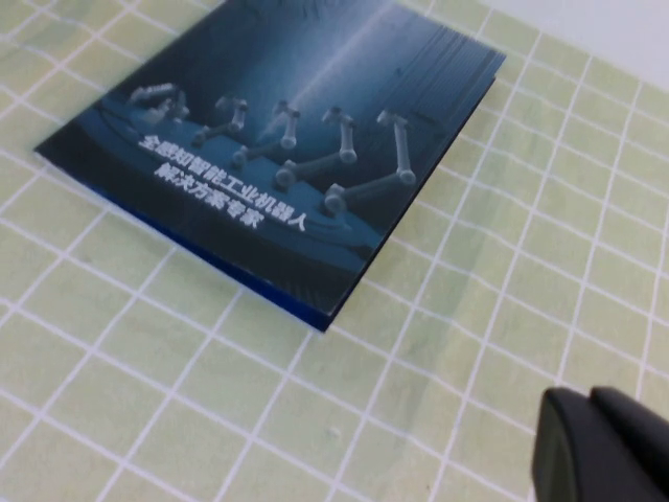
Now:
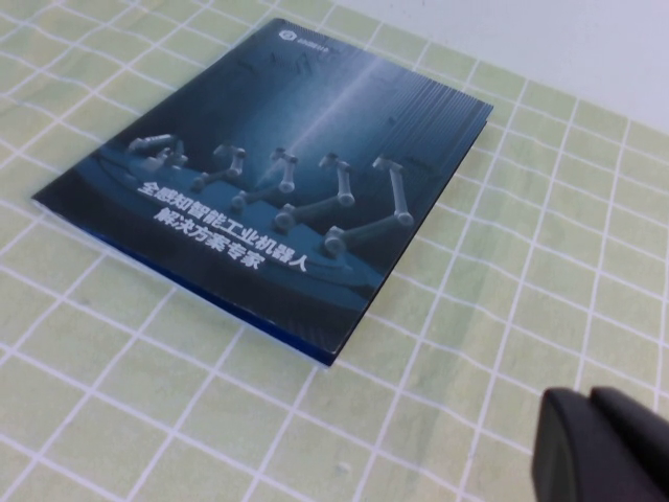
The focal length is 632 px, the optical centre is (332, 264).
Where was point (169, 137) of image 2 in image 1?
[171, 87]
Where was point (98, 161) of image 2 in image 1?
[100, 112]
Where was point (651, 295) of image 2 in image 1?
[645, 267]
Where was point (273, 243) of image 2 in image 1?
[273, 200]
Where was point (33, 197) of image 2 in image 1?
[35, 149]
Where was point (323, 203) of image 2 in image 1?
[325, 160]
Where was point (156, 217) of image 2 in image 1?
[156, 172]
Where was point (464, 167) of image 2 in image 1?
[469, 128]
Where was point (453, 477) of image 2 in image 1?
[438, 444]
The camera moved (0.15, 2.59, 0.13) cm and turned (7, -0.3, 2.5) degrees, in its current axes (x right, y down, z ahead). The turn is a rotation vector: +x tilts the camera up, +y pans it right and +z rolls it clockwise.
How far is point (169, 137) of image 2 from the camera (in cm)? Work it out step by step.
Match in image 1: (171, 87)
Lens distortion: small
With the camera's turn undone = (171, 87) rotated by (-7, 0.3, -2.5) degrees = (173, 175)
Parallax in y = 175 − 137 = 38 px
Pixels from centre = 175 − 264 = -89 px
Depth = (focal length × move down − pixels from centre × move ahead) ÷ parallax = (632 × 2.59 − (-89) × 0.13) ÷ 38 = (1636.88 − (-11.57)) ÷ 38 = 1648.45 ÷ 38 = 43.4 cm
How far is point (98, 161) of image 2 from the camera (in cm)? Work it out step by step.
Match in image 1: (100, 112)
Lens distortion: small
With the camera's turn undone = (100, 112) rotated by (-7, 0.3, -2.5) degrees = (104, 202)
Parallax in y = 202 − 161 = 41 px
Pixels from centre = 202 − 264 = -62 px
Depth = (focal length × move down − pixels from centre × move ahead) ÷ parallax = (632 × 2.59 − (-62) × 0.13) ÷ 41 = (1636.88 − (-8.06)) ÷ 41 = 1644.94 ÷ 41 = 40.1 cm
